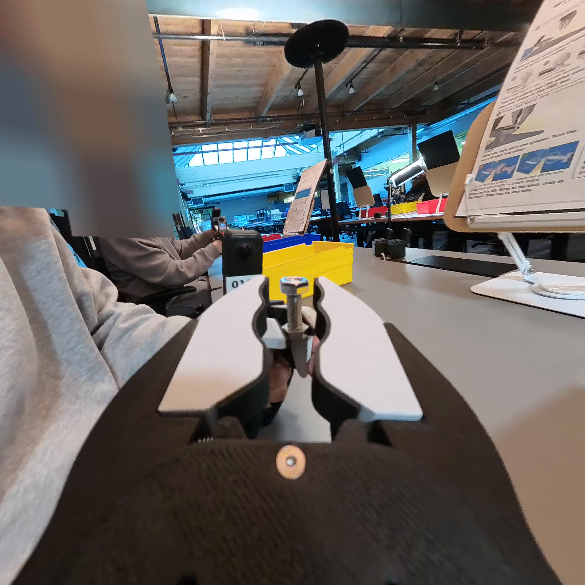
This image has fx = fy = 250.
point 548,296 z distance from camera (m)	0.40
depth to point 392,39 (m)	3.78
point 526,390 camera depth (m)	0.24
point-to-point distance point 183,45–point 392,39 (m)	3.13
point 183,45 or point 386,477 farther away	point 183,45
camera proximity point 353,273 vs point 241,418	point 241,418
